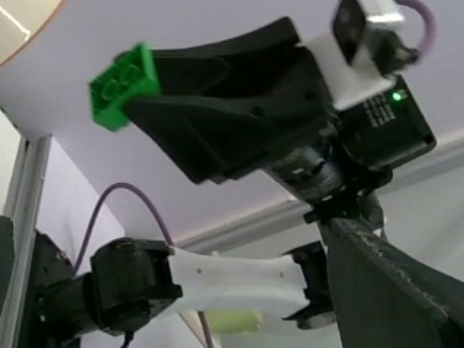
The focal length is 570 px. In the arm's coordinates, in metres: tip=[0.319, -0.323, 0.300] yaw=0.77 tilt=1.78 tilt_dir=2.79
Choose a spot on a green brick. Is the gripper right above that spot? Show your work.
Green brick: at (129, 79)
Spot straight below the gripper: left of the image
Gap right in the image ≈ -0.006 m (as if seen from straight overhead; perspective puts the point's pixel right of the landing spot)
Gap up in the image ≈ 0.199 m
Image right, in the arm's axes = (cos(yaw), sin(yaw)) = (cos(0.77), sin(0.77)) = (0.718, 0.696)
Image up, in the arm's axes = (-sin(yaw), cos(yaw)) = (-0.696, 0.718)
Move = gap right × image right + gap up × image up = -0.006 × (0.718, 0.696) + 0.199 × (-0.696, 0.718) = (-0.143, 0.139) m
Target = tip + move = (0.319, -0.323) + (-0.143, 0.139) = (0.176, -0.184) m
Length of the move = √((-0.143)² + 0.139²) = 0.199 m
Lined up (within 0.02 m)? 0.199 ≥ 0.02, so no
